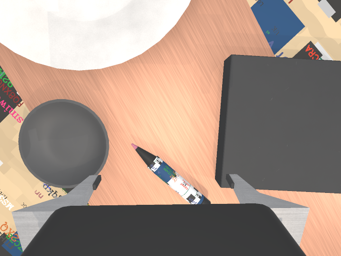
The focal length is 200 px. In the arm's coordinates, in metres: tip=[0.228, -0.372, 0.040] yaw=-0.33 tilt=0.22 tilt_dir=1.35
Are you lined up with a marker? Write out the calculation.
Marker: pixel (171, 177)
Going straight down, the gripper lands at: (165, 156)
Gap right in the picture ~ 0.007 m
Gap up in the picture ~ -0.020 m
Picture right, in the arm's axes = (cos(yaw), sin(yaw)) = (cos(-0.33), sin(-0.33)) = (0.946, -0.324)
Picture up, in the arm's axes = (-sin(yaw), cos(yaw)) = (0.324, 0.946)
Move = gap right * picture right + gap up * picture up = 0.007 * (0.946, -0.324) + (-0.020) * (0.324, 0.946) = (0.000, -0.021) m
Target = tip + move = (0.228, -0.372) + (0.000, -0.021) = (0.228, -0.393) m
Distance to move = sqrt(0.000**2 + (-0.021)**2) = 0.021 m
Lined up (within 0.02 m)? 0.021 >= 0.02, so no
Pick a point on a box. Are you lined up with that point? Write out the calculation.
Box: pixel (281, 124)
Going straight down, the gripper lands at: (165, 156)
Gap right in the picture ~ 0.118 m
Gap up in the picture ~ 0.041 m
Picture right, in the arm's axes = (cos(yaw), sin(yaw)) = (cos(-0.33), sin(-0.33)) = (0.946, -0.324)
Picture up, in the arm's axes = (-sin(yaw), cos(yaw)) = (0.324, 0.946)
Move = gap right * picture right + gap up * picture up = 0.118 * (0.946, -0.324) + 0.041 * (0.324, 0.946) = (0.125, 0.001) m
Target = tip + move = (0.228, -0.372) + (0.125, 0.001) = (0.353, -0.371) m
Distance to move = sqrt(0.125**2 + 0.001**2) = 0.125 m
Lined up (within 0.02 m)? 0.125 >= 0.02, so no
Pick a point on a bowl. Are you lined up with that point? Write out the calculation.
Bowl: pixel (63, 143)
Going straight down, the gripper lands at: (165, 156)
Gap right in the picture ~ -0.117 m
Gap up in the picture ~ 0.016 m
Picture right, in the arm's axes = (cos(yaw), sin(yaw)) = (cos(-0.33), sin(-0.33)) = (0.946, -0.324)
Picture up, in the arm's axes = (-sin(yaw), cos(yaw)) = (0.324, 0.946)
Move = gap right * picture right + gap up * picture up = -0.117 * (0.946, -0.324) + 0.016 * (0.324, 0.946) = (-0.105, 0.053) m
Target = tip + move = (0.228, -0.372) + (-0.105, 0.053) = (0.123, -0.319) m
Distance to move = sqrt((-0.105)**2 + 0.053**2) = 0.118 m
Lined up (within 0.02 m)? 0.118 >= 0.02, so no
